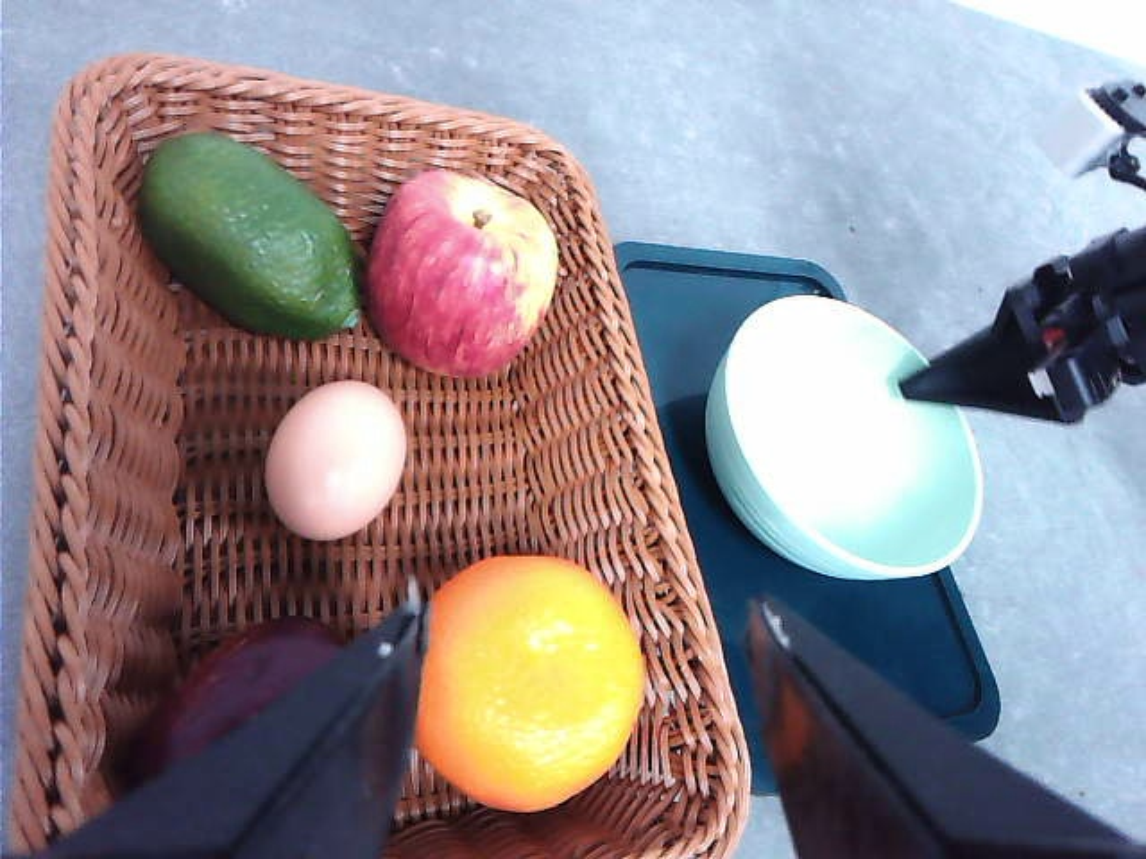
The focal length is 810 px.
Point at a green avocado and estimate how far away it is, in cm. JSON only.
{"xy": [237, 228], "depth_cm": 27.6}
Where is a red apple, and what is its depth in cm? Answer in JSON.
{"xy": [462, 255], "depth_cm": 28.7}
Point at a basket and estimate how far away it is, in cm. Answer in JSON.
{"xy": [162, 550], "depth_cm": 25.9}
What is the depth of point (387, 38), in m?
0.435
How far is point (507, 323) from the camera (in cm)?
30.5
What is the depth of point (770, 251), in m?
0.493
